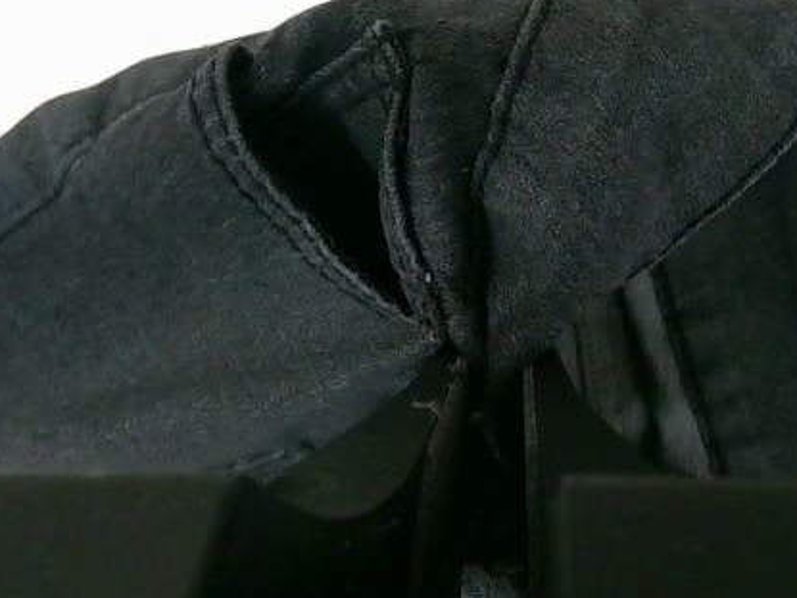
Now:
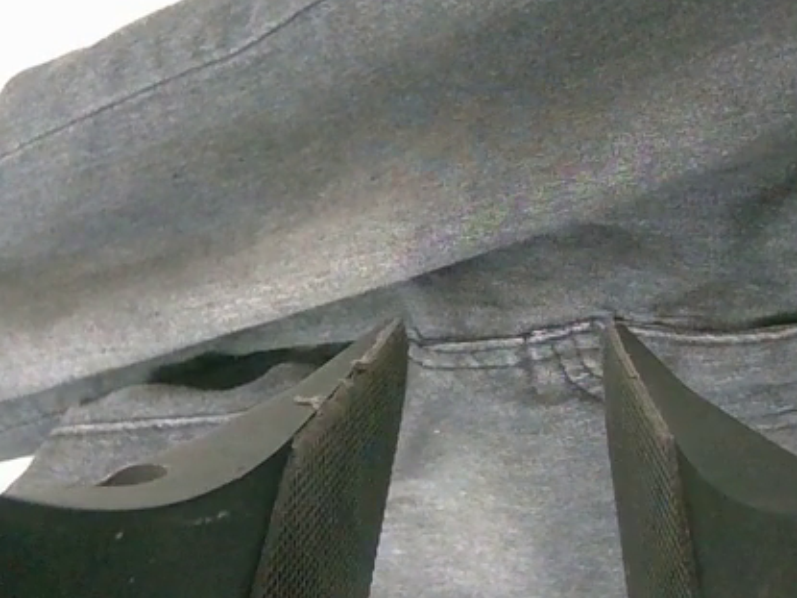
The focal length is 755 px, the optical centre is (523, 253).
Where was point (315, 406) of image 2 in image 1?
on the gripper
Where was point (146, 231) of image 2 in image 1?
out of view
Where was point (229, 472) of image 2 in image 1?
on the gripper
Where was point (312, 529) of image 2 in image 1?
on the gripper
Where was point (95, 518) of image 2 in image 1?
on the gripper
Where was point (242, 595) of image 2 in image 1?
on the gripper
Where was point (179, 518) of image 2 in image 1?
on the gripper
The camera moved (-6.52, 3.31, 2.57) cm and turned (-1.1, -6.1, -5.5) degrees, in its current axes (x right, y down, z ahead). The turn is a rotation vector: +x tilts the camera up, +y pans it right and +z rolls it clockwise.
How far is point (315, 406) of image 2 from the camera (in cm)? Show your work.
In image 1: it moves with the camera, so can't triangulate
Depth ≈ 10.1 cm
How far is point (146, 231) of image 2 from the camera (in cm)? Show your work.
In image 1: out of view, so can't triangulate
Depth ≈ 23.0 cm
